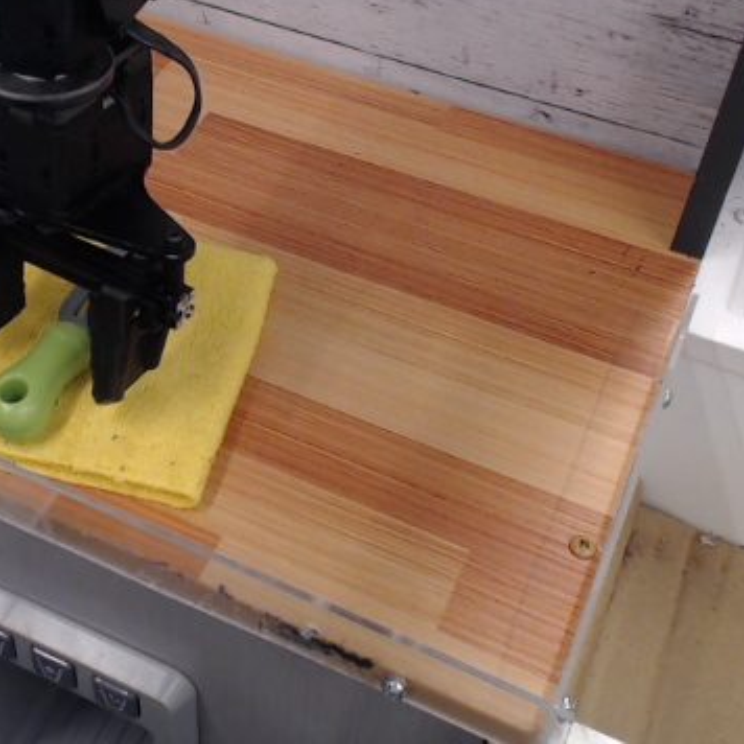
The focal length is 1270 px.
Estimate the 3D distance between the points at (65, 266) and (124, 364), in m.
0.04
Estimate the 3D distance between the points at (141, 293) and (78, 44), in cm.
7.6
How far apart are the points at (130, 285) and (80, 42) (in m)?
0.07
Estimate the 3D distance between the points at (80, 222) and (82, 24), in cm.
6.0
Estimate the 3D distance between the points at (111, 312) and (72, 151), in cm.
4.9
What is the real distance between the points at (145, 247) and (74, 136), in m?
0.04
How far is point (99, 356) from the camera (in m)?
0.39
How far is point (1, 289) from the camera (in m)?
0.43
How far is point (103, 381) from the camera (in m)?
0.40
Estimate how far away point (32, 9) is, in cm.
34.0
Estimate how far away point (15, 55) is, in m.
0.35
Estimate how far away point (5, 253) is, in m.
0.42
